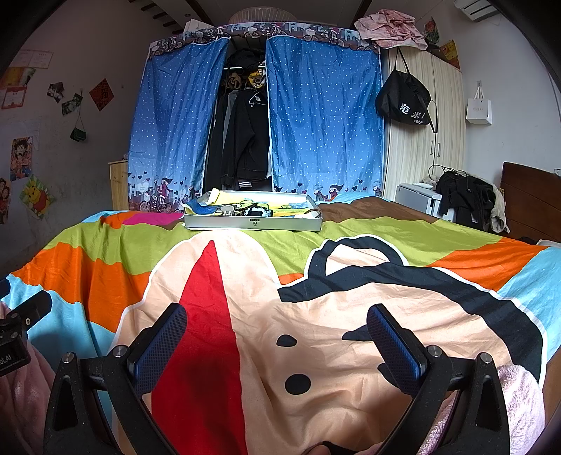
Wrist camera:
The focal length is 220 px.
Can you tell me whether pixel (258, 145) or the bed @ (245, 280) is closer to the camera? The bed @ (245, 280)
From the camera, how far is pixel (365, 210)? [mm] 666 mm
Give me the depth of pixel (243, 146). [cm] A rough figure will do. 114 cm
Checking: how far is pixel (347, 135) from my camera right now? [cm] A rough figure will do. 105 cm
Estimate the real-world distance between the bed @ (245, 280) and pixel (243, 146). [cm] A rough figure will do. 96 cm
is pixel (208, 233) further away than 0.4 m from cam Yes
